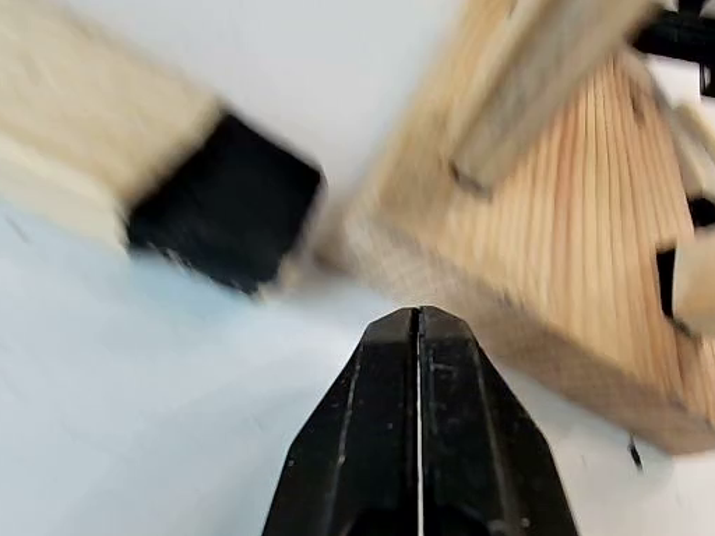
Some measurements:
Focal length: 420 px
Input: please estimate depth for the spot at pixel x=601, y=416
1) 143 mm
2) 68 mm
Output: 1
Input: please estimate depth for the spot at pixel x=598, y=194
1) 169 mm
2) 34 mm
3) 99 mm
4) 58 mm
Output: 1
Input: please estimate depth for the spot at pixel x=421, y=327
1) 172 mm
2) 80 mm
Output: 2
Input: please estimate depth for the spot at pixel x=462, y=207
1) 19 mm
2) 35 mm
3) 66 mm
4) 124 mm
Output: 4
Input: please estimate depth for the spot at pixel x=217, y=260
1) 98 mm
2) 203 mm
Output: 1
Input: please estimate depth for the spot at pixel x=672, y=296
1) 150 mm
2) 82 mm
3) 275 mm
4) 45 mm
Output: 1
